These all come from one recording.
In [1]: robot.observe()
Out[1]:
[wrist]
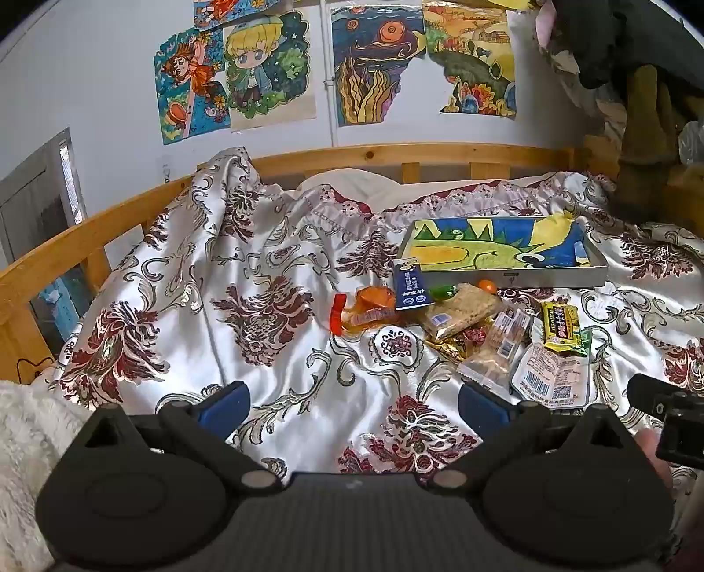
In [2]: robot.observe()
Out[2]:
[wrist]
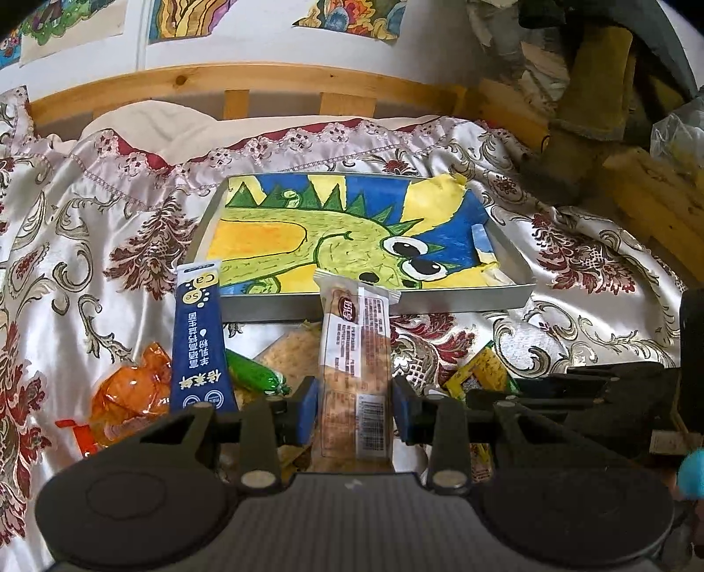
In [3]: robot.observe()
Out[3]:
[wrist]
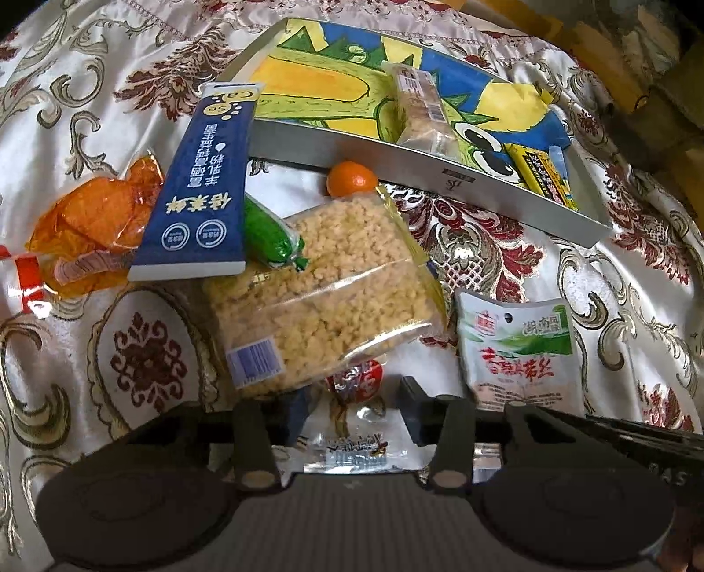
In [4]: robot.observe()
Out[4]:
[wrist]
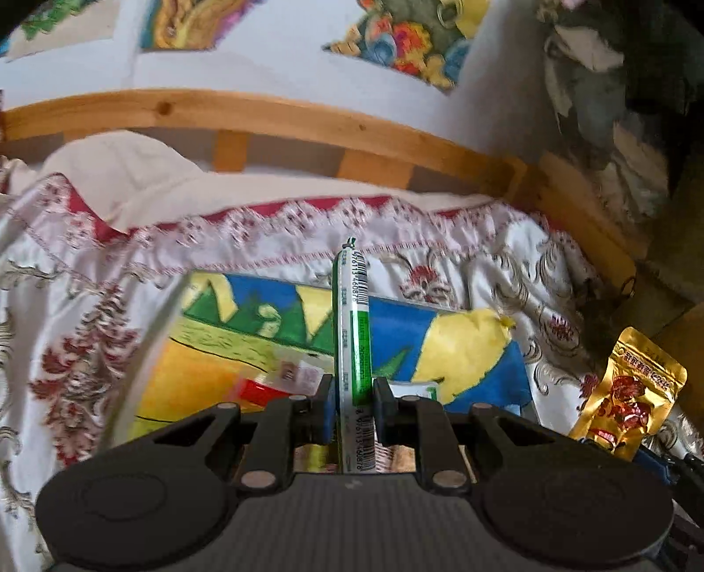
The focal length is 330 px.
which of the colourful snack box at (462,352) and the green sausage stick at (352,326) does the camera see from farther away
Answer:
the colourful snack box
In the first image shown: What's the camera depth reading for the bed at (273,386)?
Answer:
32.3 centimeters
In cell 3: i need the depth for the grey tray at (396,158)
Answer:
19.5 centimeters
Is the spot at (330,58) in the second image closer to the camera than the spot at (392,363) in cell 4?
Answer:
nope
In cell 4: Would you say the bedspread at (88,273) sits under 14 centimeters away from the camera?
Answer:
nope
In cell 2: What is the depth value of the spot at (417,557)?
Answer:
3.9 centimeters
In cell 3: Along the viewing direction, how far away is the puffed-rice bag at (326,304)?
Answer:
13.2 centimeters
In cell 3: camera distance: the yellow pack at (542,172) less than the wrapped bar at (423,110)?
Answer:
nope
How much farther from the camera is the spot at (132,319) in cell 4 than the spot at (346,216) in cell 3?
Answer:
12.2 centimeters
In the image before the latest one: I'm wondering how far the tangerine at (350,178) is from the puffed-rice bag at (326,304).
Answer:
9.8 centimeters
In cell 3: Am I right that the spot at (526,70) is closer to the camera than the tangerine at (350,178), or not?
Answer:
nope
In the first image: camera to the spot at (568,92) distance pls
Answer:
61.1 centimeters
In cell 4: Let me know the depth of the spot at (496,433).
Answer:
7.7 centimeters
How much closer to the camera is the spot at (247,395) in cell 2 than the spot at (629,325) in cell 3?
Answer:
7.2 centimeters
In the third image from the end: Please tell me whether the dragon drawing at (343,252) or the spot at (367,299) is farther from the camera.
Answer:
the dragon drawing at (343,252)
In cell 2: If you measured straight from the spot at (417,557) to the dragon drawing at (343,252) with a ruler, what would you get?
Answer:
34.1 centimeters
